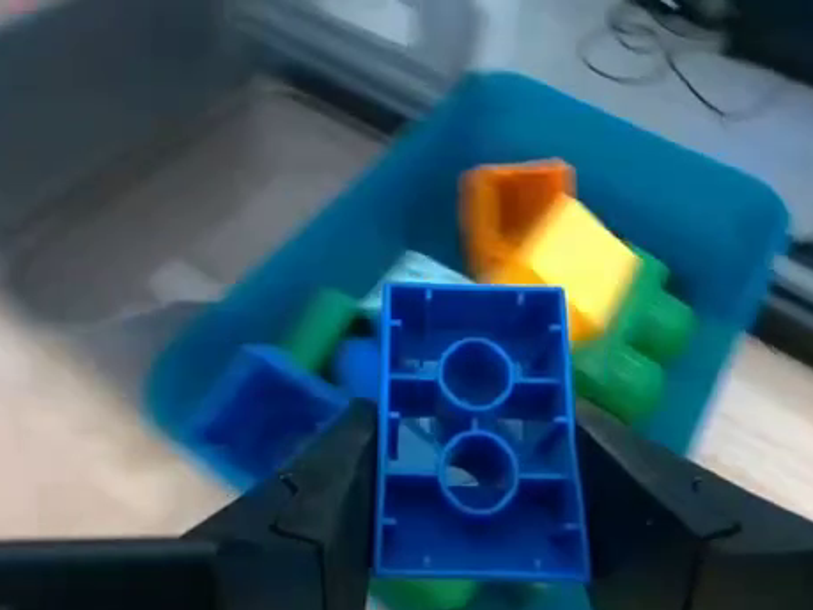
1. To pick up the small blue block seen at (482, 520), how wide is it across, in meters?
Approximately 0.031 meters.
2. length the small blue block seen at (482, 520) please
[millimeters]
About 47 millimeters, I think.
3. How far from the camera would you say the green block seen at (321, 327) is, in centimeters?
18.0 centimeters, roughly.
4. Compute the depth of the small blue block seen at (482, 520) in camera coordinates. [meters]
Approximately 0.088 meters.
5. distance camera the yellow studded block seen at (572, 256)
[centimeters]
About 17.5 centimeters from the camera.
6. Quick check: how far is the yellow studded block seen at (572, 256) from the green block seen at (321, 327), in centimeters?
I get 8.0 centimeters.
